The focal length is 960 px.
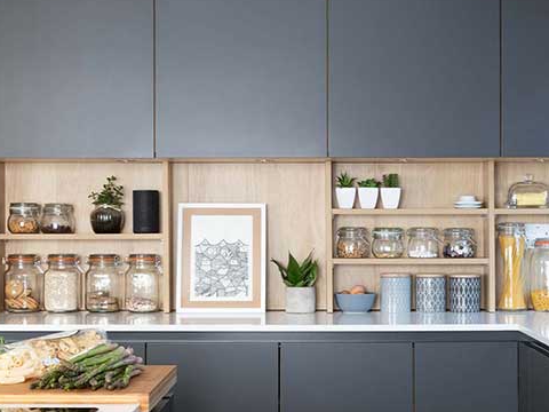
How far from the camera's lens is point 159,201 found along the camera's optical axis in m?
4.14

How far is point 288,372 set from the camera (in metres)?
3.63

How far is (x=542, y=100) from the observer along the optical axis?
375 cm

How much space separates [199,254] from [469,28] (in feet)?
4.88

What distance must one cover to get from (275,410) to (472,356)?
78 cm

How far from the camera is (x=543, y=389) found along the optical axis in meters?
3.20

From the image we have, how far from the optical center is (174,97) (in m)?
3.84

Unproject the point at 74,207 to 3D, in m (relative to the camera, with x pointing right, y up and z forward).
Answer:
(-0.87, -0.01, 4.25)

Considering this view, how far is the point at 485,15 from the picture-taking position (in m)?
3.76

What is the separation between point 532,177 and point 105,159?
1834 millimetres

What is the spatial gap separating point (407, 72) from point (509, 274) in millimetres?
971

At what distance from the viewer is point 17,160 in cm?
413

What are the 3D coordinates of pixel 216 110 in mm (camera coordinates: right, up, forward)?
(-230, 382, 3829)

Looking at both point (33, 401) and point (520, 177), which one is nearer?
point (33, 401)

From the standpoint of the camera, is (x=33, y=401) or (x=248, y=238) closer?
(x=33, y=401)

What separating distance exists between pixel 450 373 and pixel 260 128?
1.21 metres

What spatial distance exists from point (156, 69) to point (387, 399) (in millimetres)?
1582

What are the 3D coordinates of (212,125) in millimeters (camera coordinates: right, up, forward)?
(-248, 323, 3834)

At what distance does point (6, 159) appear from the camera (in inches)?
155

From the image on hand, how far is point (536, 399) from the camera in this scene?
130 inches
